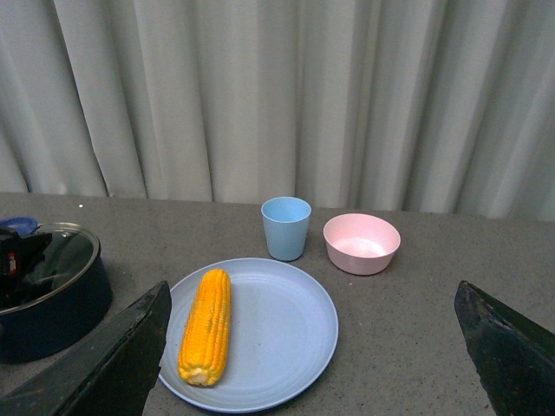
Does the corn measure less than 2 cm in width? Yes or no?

No.

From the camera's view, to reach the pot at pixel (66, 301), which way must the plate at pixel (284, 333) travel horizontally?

left

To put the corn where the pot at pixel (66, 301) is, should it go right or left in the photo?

left

